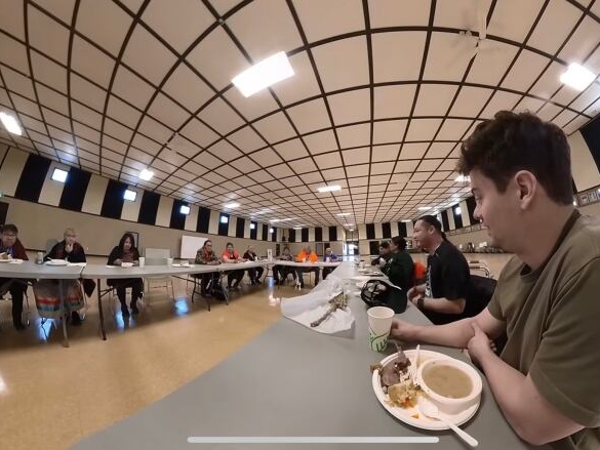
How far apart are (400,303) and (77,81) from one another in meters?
4.78

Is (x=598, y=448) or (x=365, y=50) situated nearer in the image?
(x=598, y=448)

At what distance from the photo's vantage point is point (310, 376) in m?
0.71

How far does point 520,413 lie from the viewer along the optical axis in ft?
1.58

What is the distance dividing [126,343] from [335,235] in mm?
12436

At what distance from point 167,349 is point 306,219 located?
31.6 feet

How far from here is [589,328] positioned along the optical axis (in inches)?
16.6

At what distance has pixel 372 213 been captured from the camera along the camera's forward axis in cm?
1031

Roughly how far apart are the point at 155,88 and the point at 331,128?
2.54 m

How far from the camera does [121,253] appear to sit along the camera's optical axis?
408 centimetres

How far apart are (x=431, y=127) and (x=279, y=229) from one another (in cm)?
1240

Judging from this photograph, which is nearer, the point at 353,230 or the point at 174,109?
the point at 174,109

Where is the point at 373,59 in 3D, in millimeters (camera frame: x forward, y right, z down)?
(2651, 875, -1903)

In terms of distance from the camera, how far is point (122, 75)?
317 centimetres

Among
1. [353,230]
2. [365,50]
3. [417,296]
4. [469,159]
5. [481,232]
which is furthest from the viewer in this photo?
[353,230]

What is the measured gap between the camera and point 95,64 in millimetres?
3082

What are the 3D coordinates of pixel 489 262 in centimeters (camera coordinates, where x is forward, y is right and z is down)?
(580, 502, 99)

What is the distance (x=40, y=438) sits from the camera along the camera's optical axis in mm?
1390

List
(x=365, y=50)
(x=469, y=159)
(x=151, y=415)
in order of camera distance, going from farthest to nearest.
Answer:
(x=365, y=50) > (x=469, y=159) > (x=151, y=415)

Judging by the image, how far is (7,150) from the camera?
6.31 meters

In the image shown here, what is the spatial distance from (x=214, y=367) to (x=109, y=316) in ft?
12.1

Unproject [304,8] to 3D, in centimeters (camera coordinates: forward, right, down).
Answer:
(220, 6, -202)

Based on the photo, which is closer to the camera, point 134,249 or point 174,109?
point 174,109
